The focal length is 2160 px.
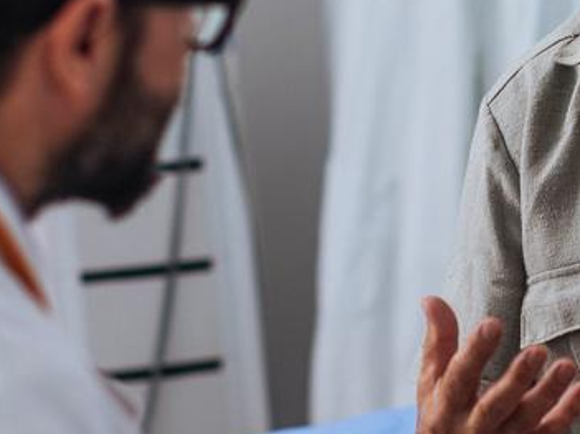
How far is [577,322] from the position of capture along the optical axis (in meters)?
1.76

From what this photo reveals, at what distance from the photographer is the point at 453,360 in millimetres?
1605

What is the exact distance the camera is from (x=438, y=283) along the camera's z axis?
3037 mm

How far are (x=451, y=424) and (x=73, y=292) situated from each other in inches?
55.2

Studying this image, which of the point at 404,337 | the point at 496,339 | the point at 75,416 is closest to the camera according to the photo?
the point at 75,416

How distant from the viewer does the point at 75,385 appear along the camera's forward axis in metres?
1.07

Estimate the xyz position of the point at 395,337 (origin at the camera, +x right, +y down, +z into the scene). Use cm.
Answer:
(15, 17, 310)

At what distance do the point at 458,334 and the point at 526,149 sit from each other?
8.6 inches

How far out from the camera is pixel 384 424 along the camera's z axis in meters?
2.51

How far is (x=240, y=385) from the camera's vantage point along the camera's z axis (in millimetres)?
3270

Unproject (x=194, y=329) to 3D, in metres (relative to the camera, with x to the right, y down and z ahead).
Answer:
(-0.14, 0.17, 3.24)

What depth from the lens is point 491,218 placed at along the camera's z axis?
1.83 m

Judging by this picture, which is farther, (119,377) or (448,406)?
(119,377)

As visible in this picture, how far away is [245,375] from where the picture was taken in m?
3.26

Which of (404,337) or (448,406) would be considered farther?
(404,337)

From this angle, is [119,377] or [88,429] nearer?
[88,429]

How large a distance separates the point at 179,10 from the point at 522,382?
1.74 ft

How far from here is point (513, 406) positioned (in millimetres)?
1597

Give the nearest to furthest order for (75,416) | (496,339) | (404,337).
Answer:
(75,416) → (496,339) → (404,337)

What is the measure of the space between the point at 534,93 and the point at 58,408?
85 centimetres

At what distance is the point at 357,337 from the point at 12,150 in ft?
6.55

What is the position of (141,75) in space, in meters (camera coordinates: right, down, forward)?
(-0.08, -0.07, 1.16)

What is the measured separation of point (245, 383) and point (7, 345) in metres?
2.23
